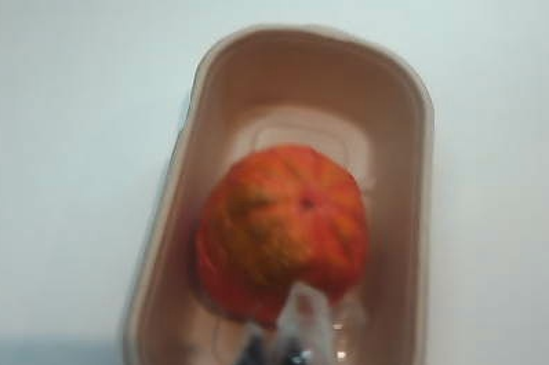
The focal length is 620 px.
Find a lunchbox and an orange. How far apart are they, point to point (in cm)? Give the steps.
Lunchbox: pixel (407, 121), depth ~ 29.9 cm
Orange: pixel (283, 229), depth ~ 23.0 cm
Gap in the image plane ~ 6.6 cm
Depth gap = 29.9 - 23.0 = 6.9 cm
Straight-line distance = sqrt(gap in the image plane**2 + depth gap**2) = sqrt(6.6**2 + 6.9**2) = 9.5 cm
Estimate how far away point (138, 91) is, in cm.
32.1
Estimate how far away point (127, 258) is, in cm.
28.4
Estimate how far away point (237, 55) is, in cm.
29.4
